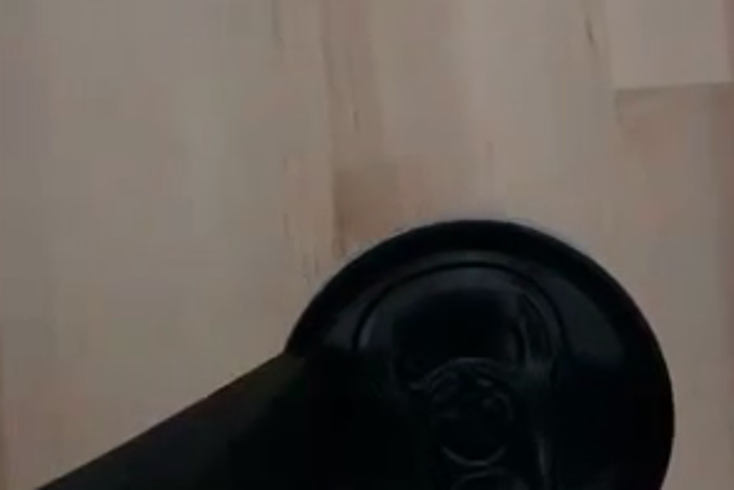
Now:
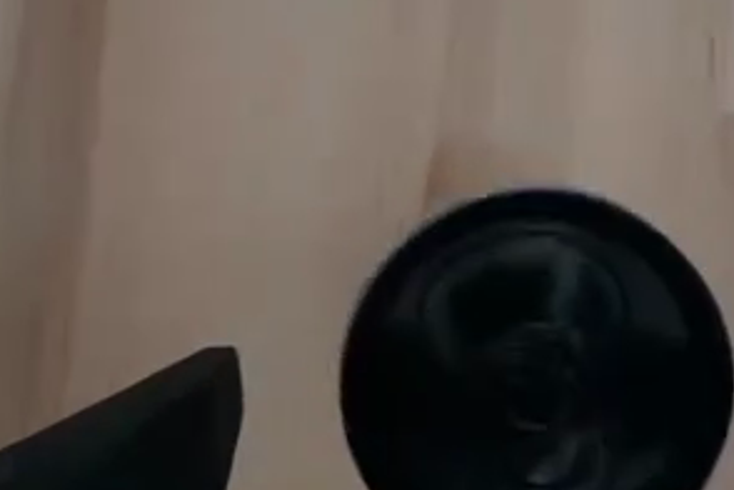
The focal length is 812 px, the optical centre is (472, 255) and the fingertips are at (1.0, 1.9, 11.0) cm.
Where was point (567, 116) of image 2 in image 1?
[460, 119]
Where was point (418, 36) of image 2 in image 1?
[295, 67]
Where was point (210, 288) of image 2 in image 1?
[138, 360]
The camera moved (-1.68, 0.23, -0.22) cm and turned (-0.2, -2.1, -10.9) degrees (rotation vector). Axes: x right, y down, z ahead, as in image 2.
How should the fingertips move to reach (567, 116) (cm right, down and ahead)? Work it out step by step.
Match in image 1: (460, 119)
Lens distortion: small
With the camera's turn undone = (460, 119) rotated by (0.2, 2.1, 10.9) degrees = (516, 119)
Parallax in x = 516 - 567 = -51 px
Pixels from centre = 516 - 472 = 44 px
Depth = (focal length * move right - pixels from centre * move ahead) / parallax = (812 * (-1.68) - 44 * (-0.22)) / (-51) = (-1364.16 - (-9.68)) / (-51) = -1354.48 / (-51) = 26.6 cm
Right of the camera = (x - centre x) * depth / focal length = (567 - 472) * 26.6 / 812 = 3.1 cm
Down from the camera = (y - centre y) * depth / focal length = (116 - 255) * 26.6 / 812 = -4.6 cm
Offset = (right, down, depth) - fingertips = (3.1, -4.6, 26.6) - (1.0, 1.9, 11.0) = (2.1, -6.5, 15.6) cm
Between the fingers? no
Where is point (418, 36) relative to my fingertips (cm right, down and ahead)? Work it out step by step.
Match in image 1: (295, 67)
Lens distortion: small
With the camera's turn undone = (295, 67) rotated by (0.2, 2.1, 10.9) degrees = (364, 38)
Parallax in x = 364 - 418 = -54 px
Pixels from centre = 364 - 472 = -108 px
Depth = (focal length * move right - pixels from centre * move ahead) / parallax = (812 * (-1.68) - (-108) * (-0.22)) / (-54) = (-1364.16 - 23.76) / (-54) = -1387.92 / (-54) = 25.7 cm
Right of the camera = (x - centre x) * depth / focal length = (418 - 472) * 25.7 / 812 = -1.7 cm
Down from the camera = (y - centre y) * depth / focal length = (36 - 255) * 25.7 / 812 = -6.9 cm
Offset = (right, down, depth) - fingertips = (-1.7, -6.9, 25.7) - (1.0, 1.9, 11.0) = (-2.7, -8.8, 14.7) cm
Between the fingers? no
